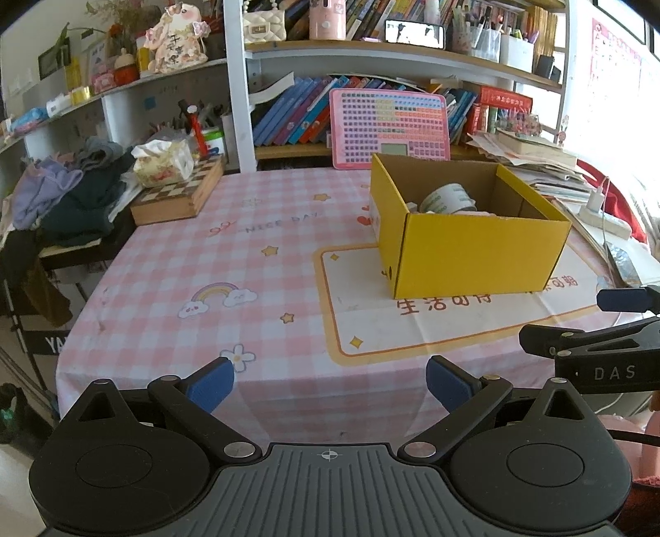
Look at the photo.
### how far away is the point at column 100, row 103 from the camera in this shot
The distance from the camera to the point at column 100, row 103 is 731 millimetres.

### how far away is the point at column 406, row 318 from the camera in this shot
The distance from the camera to the point at column 406, row 318 is 354 millimetres.

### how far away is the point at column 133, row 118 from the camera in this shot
The distance from the camera to the point at column 133, row 118 is 757 millimetres.

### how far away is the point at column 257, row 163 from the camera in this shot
The distance from the camera to the point at column 257, row 163 is 759 millimetres.

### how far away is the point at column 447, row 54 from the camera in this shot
The distance from the camera to the point at column 447, row 54 is 580 millimetres.

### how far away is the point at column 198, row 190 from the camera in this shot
The distance from the camera to the point at column 198, row 190 is 559 millimetres.

